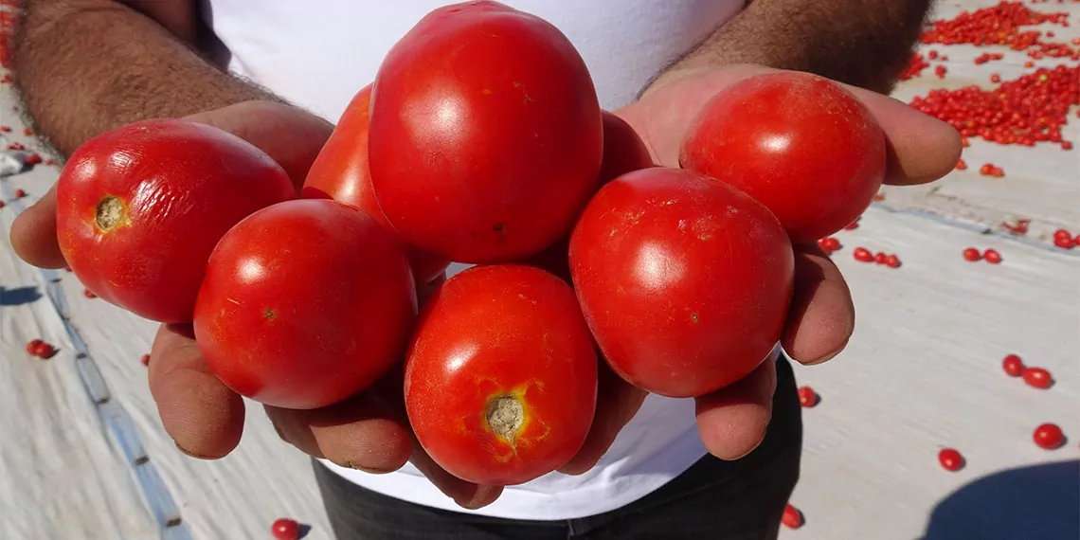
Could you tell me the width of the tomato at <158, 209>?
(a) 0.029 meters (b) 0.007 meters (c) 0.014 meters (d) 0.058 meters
d

